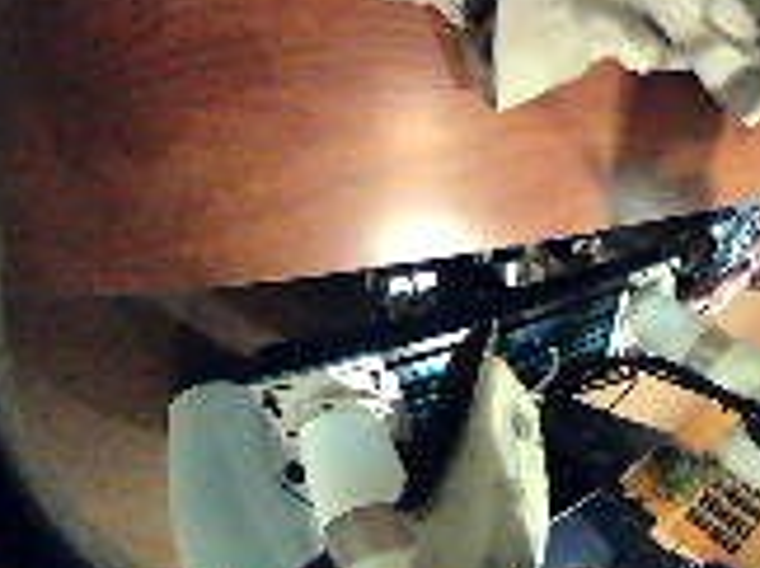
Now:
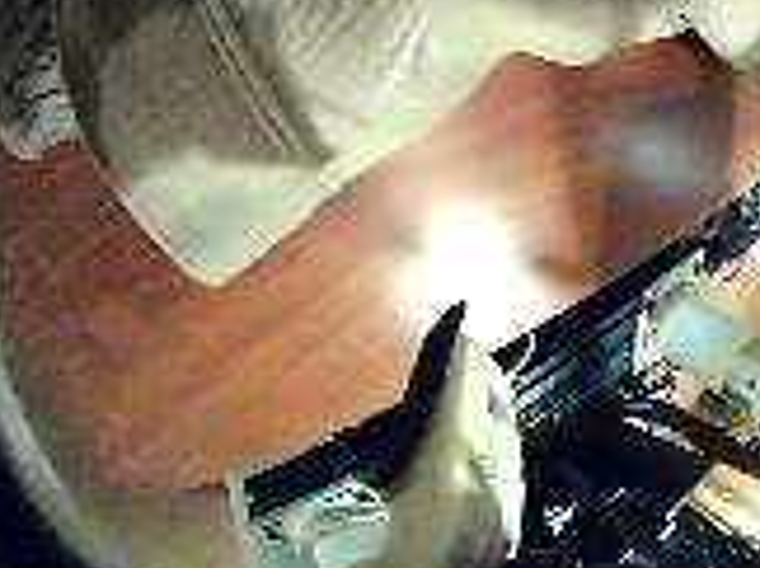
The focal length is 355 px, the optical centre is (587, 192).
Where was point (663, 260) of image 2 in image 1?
[648, 255]
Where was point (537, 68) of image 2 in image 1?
[615, 66]
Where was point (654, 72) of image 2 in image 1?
[671, 92]
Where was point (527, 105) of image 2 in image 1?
[606, 84]
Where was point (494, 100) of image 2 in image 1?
[593, 76]
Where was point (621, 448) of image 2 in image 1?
[586, 418]
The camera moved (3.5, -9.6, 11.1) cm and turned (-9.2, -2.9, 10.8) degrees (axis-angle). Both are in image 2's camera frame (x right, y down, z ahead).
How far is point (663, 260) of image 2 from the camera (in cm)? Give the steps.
Match in image 1: (648, 255)
Lens distortion: small
Corrected for the turn = (648, 255) rotated by (9.2, 2.9, -10.8) degrees = (671, 184)
Parallax in y = 184 - 260 = -76 px
Pixels from centre = 184 - 192 = -8 px
Depth = (focal length * move down - pixels from centre * move ahead) / parallax = (355 * (-9.6) - (-8) * 11.1) / (-76) = (-3408 - (-88.8)) / (-76) = -3319.2 / (-76) = 43.7 cm
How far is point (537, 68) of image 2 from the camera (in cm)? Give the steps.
Match in image 1: (615, 66)
Lens distortion: small
Corrected for the turn = (615, 66) rotated by (9.2, 2.9, -10.8) degrees = (604, -8)
Parallax in y = -8 - 68 = -76 px
Pixels from centre = -8 - 192 = -200 px
Depth = (focal length * move down - pixels from centre * move ahead) / parallax = (355 * (-9.6) - (-200) * 11.1) / (-76) = (-3408 - (-2220)) / (-76) = -1188 / (-76) = 15.6 cm
